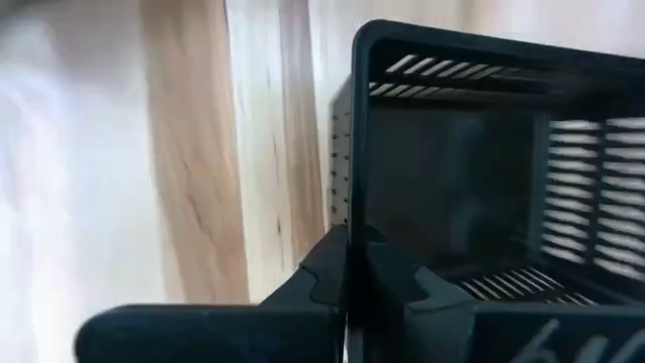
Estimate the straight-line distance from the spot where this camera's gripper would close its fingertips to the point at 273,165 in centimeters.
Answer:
8.2

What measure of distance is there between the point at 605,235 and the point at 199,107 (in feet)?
0.776

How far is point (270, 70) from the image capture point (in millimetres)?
174

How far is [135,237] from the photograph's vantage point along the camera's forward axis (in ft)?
0.549

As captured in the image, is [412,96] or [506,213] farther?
[506,213]

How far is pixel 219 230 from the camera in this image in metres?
0.174

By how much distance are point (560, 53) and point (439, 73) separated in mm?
42

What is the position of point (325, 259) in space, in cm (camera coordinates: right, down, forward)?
(0.0, 1.8, 7.7)

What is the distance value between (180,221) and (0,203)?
3.30 inches

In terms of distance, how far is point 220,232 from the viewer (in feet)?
0.570

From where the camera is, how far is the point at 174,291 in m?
0.172

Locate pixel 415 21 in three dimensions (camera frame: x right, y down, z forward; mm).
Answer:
(52, -92, 185)

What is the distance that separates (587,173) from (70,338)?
30.0cm

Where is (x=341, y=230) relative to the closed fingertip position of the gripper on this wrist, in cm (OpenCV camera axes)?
(-0.5, -0.5, -1.0)

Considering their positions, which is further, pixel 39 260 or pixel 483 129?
pixel 483 129

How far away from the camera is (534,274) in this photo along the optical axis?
7.94 inches

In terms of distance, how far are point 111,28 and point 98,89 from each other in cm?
3.1

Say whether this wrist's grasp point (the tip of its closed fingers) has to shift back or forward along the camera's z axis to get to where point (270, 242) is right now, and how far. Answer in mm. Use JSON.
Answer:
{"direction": "forward", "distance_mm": 69}

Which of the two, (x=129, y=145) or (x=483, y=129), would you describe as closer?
(x=129, y=145)

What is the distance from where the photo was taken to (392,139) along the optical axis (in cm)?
18.5

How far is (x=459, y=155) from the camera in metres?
0.196

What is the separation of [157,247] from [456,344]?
0.540 feet

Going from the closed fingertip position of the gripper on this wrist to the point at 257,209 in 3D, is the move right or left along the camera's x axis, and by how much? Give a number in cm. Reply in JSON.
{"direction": "left", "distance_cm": 4.6}

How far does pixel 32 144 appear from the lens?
0.518 ft

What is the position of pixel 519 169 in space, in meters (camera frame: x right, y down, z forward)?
(0.123, -0.009, 0.205)
